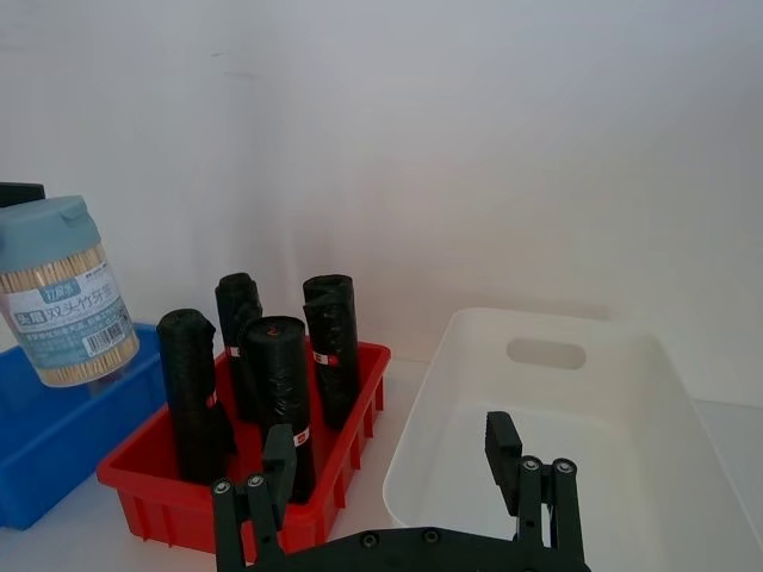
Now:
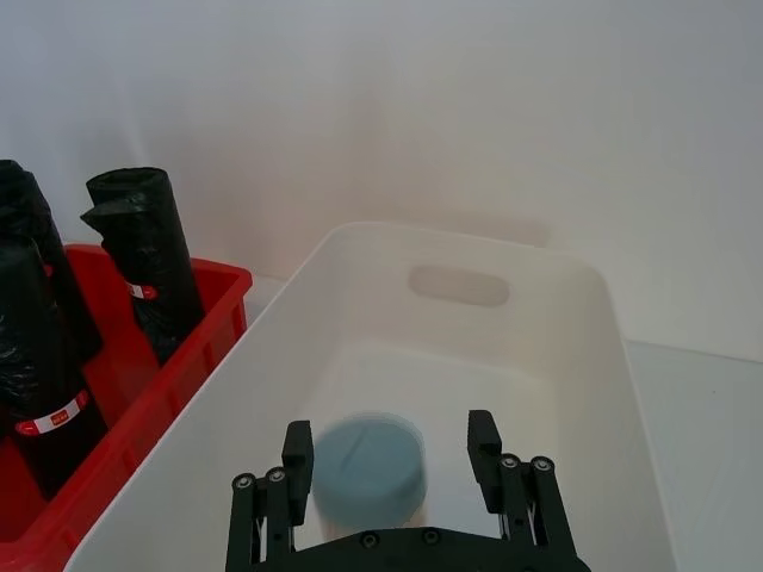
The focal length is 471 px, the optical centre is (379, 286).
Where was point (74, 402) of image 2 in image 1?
[307, 429]
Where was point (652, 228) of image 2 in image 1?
[687, 306]
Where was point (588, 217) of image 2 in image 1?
[637, 300]
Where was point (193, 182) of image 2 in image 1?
hidden
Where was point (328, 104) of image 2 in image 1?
[438, 227]
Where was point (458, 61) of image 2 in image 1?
[533, 197]
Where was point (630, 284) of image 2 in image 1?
[676, 350]
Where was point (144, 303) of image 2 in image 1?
[327, 368]
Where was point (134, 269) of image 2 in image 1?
[325, 343]
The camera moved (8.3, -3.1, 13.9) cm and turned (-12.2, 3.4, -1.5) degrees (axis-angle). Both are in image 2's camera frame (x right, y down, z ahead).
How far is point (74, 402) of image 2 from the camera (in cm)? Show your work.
In image 1: (307, 429)
Lens distortion: small
Without the rotation = (307, 429) rotated by (12.2, -3.4, 1.5) degrees = (279, 323)
Disparity in x = 279 - 74 = 205 px
Pixels from centre = 279 - 379 = -100 px
Depth = (focal length × move right - pixels from centre × move ahead) / disparity = (471 × 8.3 - (-100) × 13.9) / 205 = (3909.3 - (-1390)) / 205 = 5299.3 / 205 = 25.9 cm
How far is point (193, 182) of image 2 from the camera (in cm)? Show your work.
In image 1: hidden, so can't triangulate
Depth ≈ 45.9 cm
